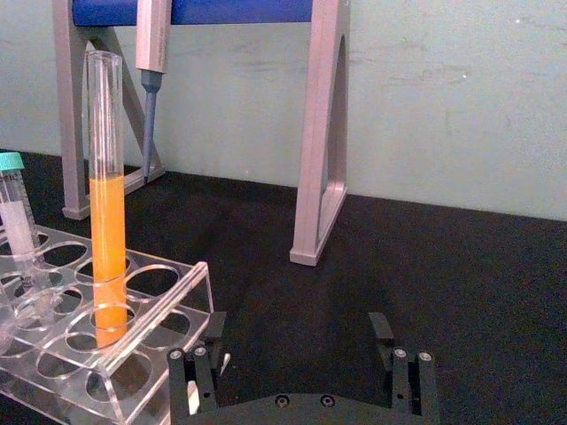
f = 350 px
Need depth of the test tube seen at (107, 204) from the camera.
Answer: 0.201 meters
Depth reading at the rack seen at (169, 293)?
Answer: 0.181 meters
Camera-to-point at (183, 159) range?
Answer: 0.541 meters
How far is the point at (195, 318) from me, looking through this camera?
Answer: 0.217 meters
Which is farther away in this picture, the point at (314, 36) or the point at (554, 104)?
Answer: the point at (554, 104)
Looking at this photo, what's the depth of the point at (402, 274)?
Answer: 0.314 meters
